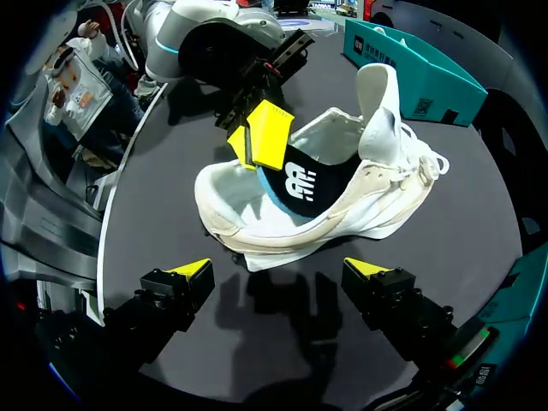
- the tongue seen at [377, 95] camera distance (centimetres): 9.5
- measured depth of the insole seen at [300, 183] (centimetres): 12.2
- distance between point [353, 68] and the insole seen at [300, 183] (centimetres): 48.0
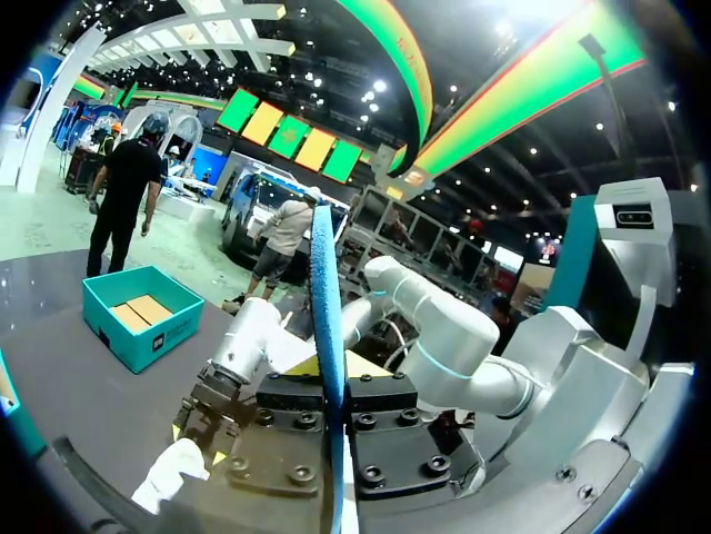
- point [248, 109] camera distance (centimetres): 534.4
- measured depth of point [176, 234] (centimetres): 373.6
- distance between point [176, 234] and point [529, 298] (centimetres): 895.0
